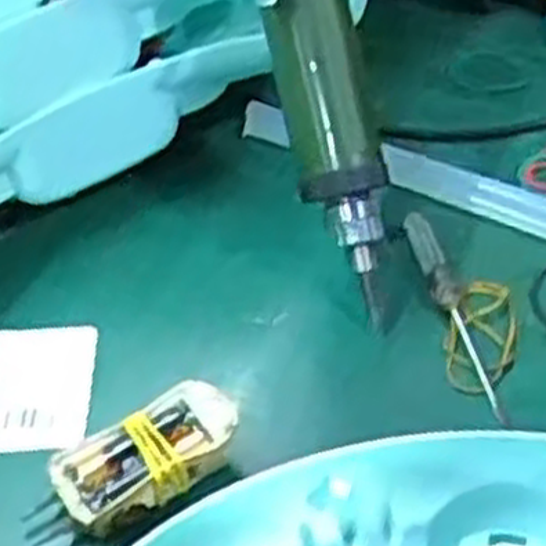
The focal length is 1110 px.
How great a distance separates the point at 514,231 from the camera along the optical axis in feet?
1.771

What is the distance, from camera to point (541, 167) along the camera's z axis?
1.855 feet

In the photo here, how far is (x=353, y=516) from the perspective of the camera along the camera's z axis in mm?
391

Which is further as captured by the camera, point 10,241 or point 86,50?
point 10,241

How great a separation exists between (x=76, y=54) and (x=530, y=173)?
0.236 meters

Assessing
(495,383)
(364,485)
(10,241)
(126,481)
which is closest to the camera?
(364,485)

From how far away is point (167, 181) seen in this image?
0.609 meters

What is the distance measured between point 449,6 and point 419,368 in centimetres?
25.9

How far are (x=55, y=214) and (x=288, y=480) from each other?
0.877ft

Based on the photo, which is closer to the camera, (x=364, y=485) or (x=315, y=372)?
(x=364, y=485)

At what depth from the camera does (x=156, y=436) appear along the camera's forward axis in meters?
0.455

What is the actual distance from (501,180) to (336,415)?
146mm

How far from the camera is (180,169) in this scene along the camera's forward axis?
609mm

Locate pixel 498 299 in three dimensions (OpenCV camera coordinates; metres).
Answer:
(0.104, 0.012, 0.513)

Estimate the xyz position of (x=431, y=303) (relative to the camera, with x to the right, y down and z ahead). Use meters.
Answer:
(0.073, 0.014, 0.513)

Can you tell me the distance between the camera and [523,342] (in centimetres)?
49.8

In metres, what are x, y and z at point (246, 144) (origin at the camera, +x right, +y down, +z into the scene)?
(-0.015, -0.071, 0.610)

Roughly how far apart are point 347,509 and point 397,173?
225 mm

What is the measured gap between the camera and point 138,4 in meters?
0.515

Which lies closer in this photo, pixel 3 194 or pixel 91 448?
pixel 91 448

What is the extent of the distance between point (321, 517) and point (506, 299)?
16.6cm

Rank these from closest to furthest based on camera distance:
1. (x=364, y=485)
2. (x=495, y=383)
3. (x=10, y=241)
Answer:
(x=364, y=485) < (x=495, y=383) < (x=10, y=241)

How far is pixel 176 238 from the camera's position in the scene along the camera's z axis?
24.47 inches
